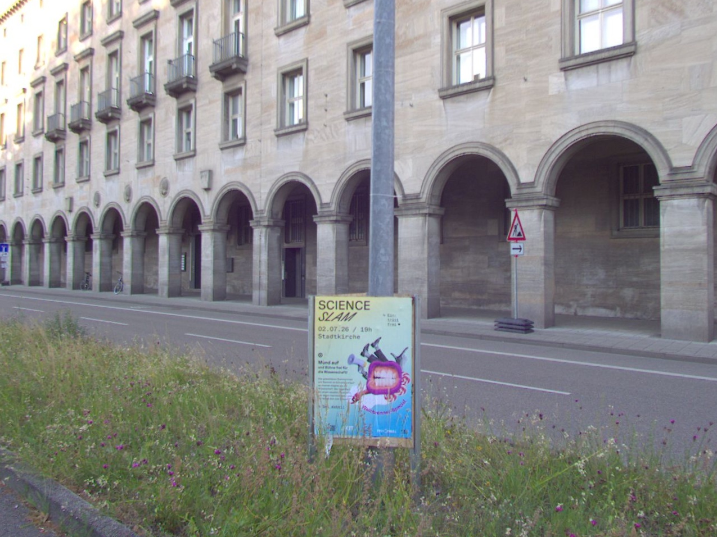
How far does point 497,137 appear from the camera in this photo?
1527 centimetres

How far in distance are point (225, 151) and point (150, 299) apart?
26.9ft

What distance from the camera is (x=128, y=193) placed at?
2887cm

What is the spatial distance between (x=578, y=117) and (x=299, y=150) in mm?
10100

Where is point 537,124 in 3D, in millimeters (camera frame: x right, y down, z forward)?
(4633, -3626, 14510)

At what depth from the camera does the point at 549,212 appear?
47.9ft

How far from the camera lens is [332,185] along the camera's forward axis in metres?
19.3

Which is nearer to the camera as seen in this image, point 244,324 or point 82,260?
point 244,324

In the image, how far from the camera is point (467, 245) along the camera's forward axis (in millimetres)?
19837

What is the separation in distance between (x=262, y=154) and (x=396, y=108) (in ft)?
62.6

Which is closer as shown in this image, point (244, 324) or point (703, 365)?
point (703, 365)

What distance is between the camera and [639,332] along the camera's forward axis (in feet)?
45.1

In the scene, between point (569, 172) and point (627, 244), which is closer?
point (627, 244)

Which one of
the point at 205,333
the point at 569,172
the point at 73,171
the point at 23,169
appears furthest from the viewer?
the point at 23,169

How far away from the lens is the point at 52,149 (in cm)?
3576

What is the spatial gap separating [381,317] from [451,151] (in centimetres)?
541

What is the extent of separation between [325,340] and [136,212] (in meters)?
19.4

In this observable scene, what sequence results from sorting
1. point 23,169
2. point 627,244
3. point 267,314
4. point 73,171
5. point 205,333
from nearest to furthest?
point 205,333
point 627,244
point 267,314
point 73,171
point 23,169

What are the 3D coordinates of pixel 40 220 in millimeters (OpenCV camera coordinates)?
(-21132, -3122, 36885)

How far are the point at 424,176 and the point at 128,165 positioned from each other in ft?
61.7

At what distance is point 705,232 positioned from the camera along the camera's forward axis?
12.1 metres

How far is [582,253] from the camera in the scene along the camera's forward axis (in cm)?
1722

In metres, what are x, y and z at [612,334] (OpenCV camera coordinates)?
(5.98, 1.51, 13.36)
